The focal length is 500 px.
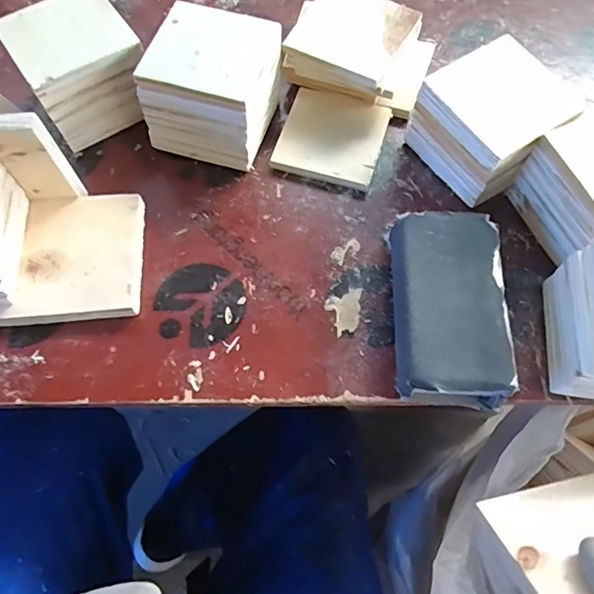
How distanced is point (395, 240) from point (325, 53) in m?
0.166

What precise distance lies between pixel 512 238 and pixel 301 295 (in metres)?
0.183

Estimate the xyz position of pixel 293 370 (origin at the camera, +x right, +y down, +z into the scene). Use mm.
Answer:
(-2, 54, 362)

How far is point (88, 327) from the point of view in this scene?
14.77 inches

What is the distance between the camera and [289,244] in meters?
0.407

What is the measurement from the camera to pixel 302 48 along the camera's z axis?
0.405 meters

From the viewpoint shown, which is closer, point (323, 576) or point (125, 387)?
point (125, 387)

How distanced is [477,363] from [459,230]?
0.102 metres

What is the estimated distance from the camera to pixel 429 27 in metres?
0.506

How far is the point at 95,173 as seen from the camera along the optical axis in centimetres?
44.3

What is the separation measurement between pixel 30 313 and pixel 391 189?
0.304 m

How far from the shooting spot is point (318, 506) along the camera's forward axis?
48.5 cm

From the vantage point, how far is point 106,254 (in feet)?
1.255

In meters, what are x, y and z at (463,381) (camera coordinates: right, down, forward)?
(0.109, 0.056, 0.323)

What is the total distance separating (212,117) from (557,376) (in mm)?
322

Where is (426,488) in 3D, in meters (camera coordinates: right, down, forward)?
(0.199, 0.294, 0.760)

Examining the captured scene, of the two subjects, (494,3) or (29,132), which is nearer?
(29,132)

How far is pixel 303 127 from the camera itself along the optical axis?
0.441m

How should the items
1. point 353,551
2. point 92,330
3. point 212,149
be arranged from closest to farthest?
point 92,330
point 212,149
point 353,551

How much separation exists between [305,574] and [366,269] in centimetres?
27.8

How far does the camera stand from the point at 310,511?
48.1cm

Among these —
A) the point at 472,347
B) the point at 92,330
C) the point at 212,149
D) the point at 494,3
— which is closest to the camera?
the point at 472,347

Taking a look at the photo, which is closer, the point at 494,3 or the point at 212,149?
the point at 212,149
